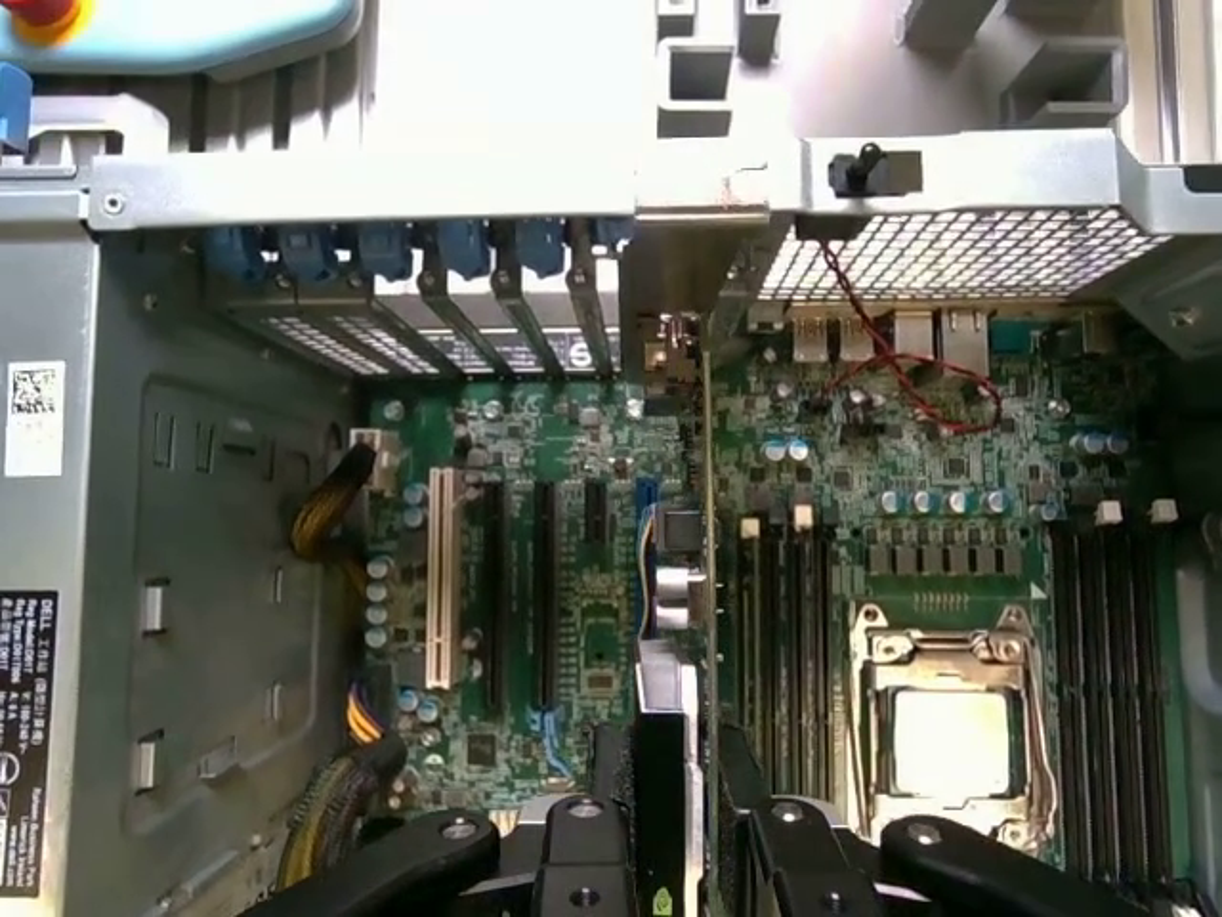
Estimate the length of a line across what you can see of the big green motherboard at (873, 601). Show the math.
Actual size: about 31.5 cm
Endpoints: (369, 601), (1167, 601)
Apparent size = 1167 - 369 = 798 px
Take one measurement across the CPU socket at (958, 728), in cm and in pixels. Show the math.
Actual size: about 7.3 cm
Endpoints: (854, 727), (1047, 730)
Apparent size = sqrt((1047 - 854)^2 + (730 - 727)^2) = 193 px
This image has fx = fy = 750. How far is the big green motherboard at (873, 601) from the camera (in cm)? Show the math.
Distance = focal length * actual size / apparent size = 750 * 31.5 / 798 = 29.6 cm
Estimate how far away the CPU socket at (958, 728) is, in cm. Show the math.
Distance = focal length * actual size / apparent size = 750 * 7.3 / 193 = 28.4 cm
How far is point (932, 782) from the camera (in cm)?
28.5
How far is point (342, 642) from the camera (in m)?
0.300
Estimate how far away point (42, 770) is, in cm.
16.0
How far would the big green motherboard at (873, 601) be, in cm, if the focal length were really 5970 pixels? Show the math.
Distance = focal length * actual size / apparent size = 5970 * 31.5 / 798 = 235.7 cm
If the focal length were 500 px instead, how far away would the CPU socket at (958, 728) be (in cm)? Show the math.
Distance = focal length * actual size / apparent size = 500 * 7.3 / 193 = 18.9 cm
